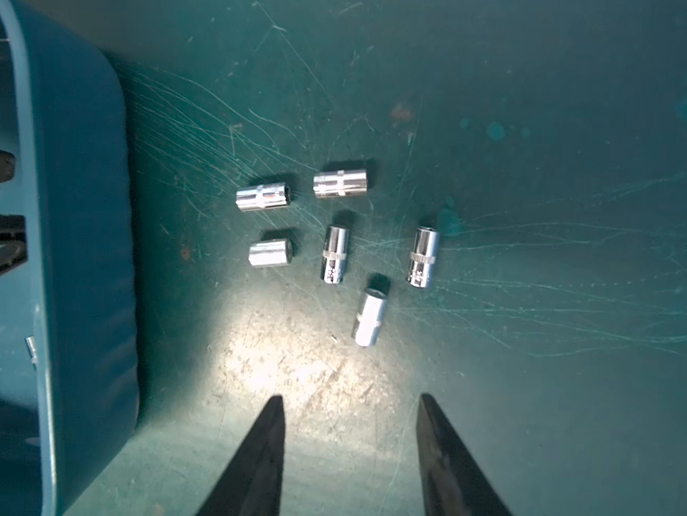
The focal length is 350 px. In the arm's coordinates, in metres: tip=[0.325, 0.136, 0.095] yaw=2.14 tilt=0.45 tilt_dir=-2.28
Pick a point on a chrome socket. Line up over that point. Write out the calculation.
Chrome socket: at (271, 195)
Where the gripper would land: (365, 335)
Gap right in the image ≈ -0.047 m
Gap up in the image ≈ 0.064 m
Image right, in the arm's axes = (cos(yaw), sin(yaw)) = (cos(2.14), sin(2.14)) = (-0.539, 0.842)
Image up, in the arm's axes = (-sin(yaw), cos(yaw)) = (-0.842, -0.539)
Move = gap right × image right + gap up × image up = -0.047 × (-0.539, 0.842) + 0.064 × (-0.842, -0.539) = (-0.029, -0.074) m
Target = tip + move = (0.325, 0.136) + (-0.029, -0.074) = (0.296, 0.062) m
Distance to move = √((-0.029)² + (-0.074)²) = 0.079 m
Lined up already (within 0.02 m)? 0.079 ≥ 0.02, so no
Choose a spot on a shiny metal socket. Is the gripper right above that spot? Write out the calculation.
Shiny metal socket: at (427, 236)
Where the gripper would land: (365, 335)
Gap right in the image ≈ 0.029 m
Gap up in the image ≈ 0.045 m
Image right, in the arm's axes = (cos(yaw), sin(yaw)) = (cos(2.14), sin(2.14)) = (-0.539, 0.842)
Image up, in the arm's axes = (-sin(yaw), cos(yaw)) = (-0.842, -0.539)
Move = gap right × image right + gap up × image up = 0.029 × (-0.539, 0.842) + 0.045 × (-0.842, -0.539) = (-0.054, 0.000) m
Target = tip + move = (0.325, 0.136) + (-0.054, 0.000) = (0.271, 0.136) m
Distance to move = √((-0.054)² + 0.000²) = 0.054 m
Lined up (within 0.02 m)? 0.054 ≥ 0.02, so no
